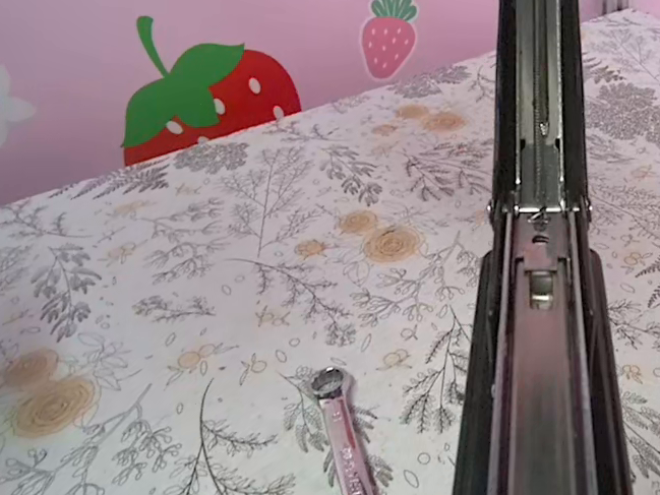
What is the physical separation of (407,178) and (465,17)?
32.0 centimetres

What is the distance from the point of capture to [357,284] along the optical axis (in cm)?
45.2

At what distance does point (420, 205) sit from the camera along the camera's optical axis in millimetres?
512

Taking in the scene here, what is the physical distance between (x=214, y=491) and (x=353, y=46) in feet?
1.658

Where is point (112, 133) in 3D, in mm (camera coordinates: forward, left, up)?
(701, 179, 98)

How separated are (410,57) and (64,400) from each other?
498 mm

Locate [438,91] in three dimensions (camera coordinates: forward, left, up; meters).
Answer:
(0.668, -0.109, 0.144)

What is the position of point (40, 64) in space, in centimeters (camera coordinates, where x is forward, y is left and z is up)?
(65.7, 22.1, 14.3)

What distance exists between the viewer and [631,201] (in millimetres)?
458

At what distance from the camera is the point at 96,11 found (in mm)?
652

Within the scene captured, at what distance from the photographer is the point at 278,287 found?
0.468 m

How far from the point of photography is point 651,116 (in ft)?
1.809

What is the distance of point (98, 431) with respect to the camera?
15.81 inches

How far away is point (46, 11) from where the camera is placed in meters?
0.641

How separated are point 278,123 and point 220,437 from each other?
353 millimetres

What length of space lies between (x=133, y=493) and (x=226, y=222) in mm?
220

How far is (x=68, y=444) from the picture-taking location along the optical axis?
1.311ft
